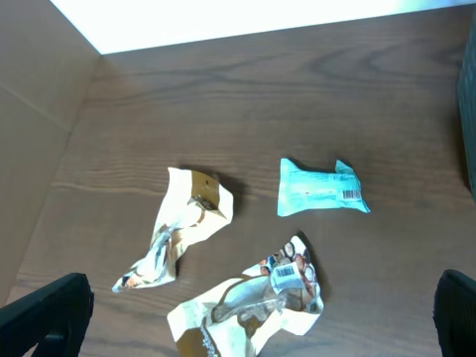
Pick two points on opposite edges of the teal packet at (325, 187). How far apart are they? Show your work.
Physical size ≈ 11.0 cm
Edge pixels: (280, 187), (360, 187)
Size in pixels = 360 − 280 = 80 px
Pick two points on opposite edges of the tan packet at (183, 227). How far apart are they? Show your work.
Physical size ≈ 17.9 cm
Edge pixels: (157, 285), (208, 175)
Size in pixels = √((208 − 157)² + (285 − 175)²) = 121 px
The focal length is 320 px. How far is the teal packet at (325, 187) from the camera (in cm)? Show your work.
Depth = focal length × physical size / size in pixels = 320 × 11.0 / 80 = 44.0 cm
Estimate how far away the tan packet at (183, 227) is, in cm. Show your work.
Depth = focal length × physical size / size in pixels = 320 × 17.9 / 121 = 47.3 cm
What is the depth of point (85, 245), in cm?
57.7
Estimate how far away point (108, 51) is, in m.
0.775
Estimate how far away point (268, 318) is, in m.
0.412
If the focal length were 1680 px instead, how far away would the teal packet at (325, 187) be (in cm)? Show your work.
Depth = focal length × physical size / size in pixels = 1680 × 11.0 / 80 = 231.0 cm
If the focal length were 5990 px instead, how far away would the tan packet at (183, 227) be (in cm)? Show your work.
Depth = focal length × physical size / size in pixels = 5990 × 17.9 / 121 = 886.1 cm
